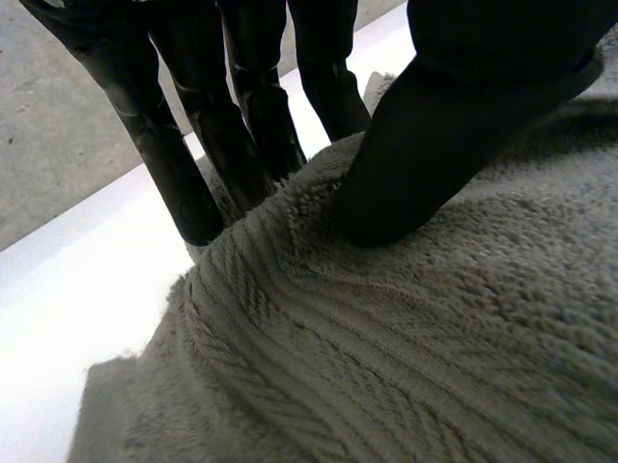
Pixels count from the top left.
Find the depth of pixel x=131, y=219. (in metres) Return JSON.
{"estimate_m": 0.371}
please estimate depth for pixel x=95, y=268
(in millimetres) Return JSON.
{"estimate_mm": 314}
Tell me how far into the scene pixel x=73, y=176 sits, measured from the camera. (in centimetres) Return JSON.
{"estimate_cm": 48.8}
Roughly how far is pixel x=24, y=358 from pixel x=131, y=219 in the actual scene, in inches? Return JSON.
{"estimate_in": 6.2}
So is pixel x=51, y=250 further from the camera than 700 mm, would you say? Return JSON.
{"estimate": false}
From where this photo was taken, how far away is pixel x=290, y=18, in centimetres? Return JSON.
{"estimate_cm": 61.5}
